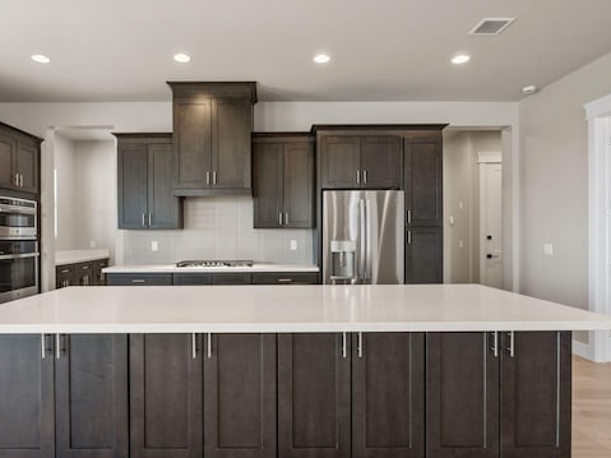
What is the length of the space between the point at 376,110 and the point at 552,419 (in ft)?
13.5

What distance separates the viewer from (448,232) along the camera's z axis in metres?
7.81

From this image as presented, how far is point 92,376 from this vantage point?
2071mm

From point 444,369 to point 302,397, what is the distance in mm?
662

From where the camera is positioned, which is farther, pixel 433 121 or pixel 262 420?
pixel 433 121

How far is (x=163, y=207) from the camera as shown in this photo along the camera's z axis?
5143 millimetres

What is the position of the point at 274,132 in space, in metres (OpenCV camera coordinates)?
(-0.35, -1.09, 5.34)

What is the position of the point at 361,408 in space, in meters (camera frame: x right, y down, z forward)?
(0.26, 0.83, 2.16)

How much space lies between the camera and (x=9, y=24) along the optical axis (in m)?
3.37

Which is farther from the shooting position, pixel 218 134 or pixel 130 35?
pixel 218 134

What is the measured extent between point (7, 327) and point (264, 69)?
3.36 m

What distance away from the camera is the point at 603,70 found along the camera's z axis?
440cm

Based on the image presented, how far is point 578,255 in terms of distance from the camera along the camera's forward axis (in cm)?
473

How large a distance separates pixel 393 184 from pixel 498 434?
10.6 feet

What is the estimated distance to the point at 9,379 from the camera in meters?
2.04

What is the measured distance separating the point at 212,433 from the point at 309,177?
11.5 feet

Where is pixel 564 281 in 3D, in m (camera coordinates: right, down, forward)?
(2.61, 0.54, 4.93)

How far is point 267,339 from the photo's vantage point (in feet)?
7.01

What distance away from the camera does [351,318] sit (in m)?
2.04

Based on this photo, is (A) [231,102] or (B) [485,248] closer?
(A) [231,102]

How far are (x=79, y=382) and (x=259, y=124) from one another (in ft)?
13.1

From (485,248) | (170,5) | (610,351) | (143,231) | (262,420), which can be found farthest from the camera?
(485,248)

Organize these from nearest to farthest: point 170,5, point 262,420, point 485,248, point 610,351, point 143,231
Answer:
1. point 262,420
2. point 170,5
3. point 610,351
4. point 143,231
5. point 485,248
